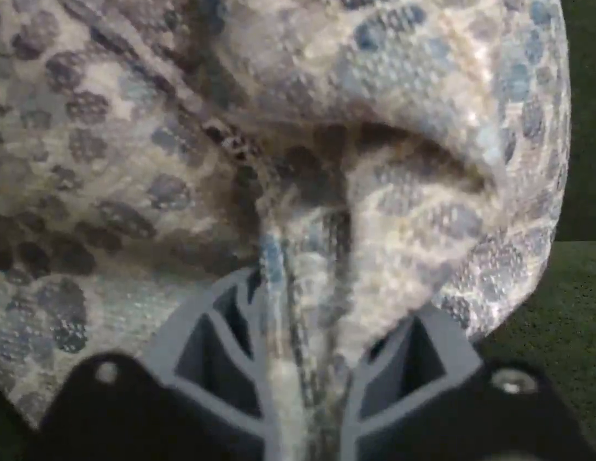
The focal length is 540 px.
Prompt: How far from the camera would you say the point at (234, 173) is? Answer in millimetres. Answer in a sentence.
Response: The point at (234, 173) appears at a camera distance of 108 millimetres.

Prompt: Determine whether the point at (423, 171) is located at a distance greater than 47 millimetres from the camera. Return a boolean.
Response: True

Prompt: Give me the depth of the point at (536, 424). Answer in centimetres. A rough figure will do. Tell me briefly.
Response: The point at (536, 424) is at a depth of 7 centimetres.

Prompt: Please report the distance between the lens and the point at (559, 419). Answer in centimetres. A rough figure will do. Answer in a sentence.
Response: The range from the camera to the point at (559, 419) is 7 centimetres.

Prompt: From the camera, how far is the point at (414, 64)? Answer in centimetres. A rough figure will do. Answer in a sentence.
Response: The camera is separated from the point at (414, 64) by 9 centimetres.

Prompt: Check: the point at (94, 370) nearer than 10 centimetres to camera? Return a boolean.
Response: True

